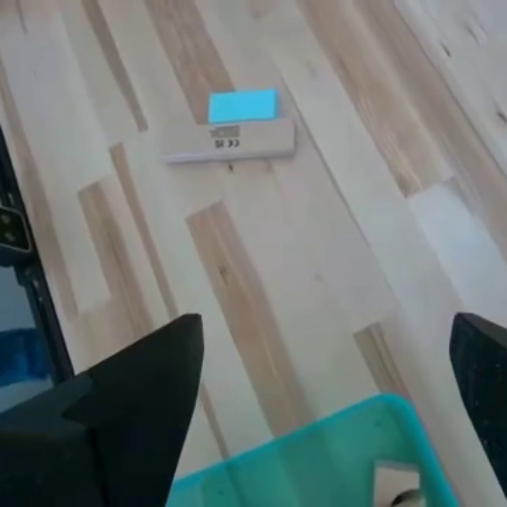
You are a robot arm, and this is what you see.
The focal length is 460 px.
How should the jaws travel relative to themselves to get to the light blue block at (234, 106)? My fingers reach the light blue block at (234, 106) once I move 5.6 cm left, 3.8 cm up and 33.6 cm forward.
